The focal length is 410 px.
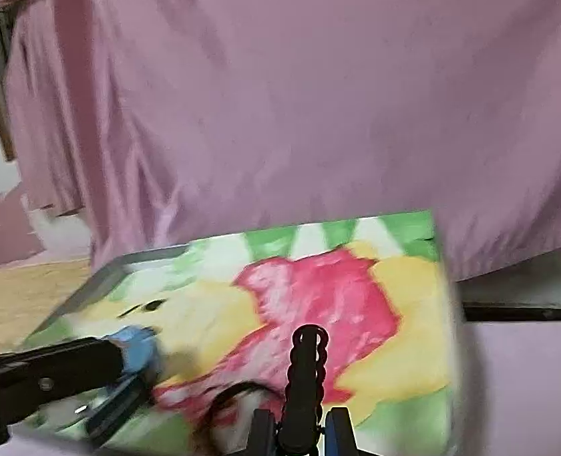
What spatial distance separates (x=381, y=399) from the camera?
21.2 cm

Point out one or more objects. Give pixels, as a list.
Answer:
- tray [451,401]
- black twisted hair tie [306,381]

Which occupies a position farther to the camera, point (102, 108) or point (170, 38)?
point (102, 108)

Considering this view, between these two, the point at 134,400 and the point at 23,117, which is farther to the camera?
the point at 23,117

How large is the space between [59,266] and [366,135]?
4.404ft

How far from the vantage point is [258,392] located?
0.227 meters

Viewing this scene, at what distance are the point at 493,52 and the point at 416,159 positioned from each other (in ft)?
1.060

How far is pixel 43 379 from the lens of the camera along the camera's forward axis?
12.5 centimetres

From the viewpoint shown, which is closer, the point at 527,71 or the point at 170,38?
the point at 527,71

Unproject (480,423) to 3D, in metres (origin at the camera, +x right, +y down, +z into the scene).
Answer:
(0.108, 0.100, 0.182)

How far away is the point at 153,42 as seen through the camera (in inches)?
37.63

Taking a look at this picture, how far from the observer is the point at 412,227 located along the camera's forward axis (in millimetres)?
348

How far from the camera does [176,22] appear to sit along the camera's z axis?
0.938 m

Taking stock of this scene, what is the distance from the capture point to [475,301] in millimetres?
1098

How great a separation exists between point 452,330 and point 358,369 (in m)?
0.064

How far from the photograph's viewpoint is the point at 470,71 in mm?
812

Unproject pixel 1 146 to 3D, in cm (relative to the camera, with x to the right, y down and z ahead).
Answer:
(-128.9, -45.5, 158.2)

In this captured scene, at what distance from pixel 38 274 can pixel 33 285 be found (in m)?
0.086
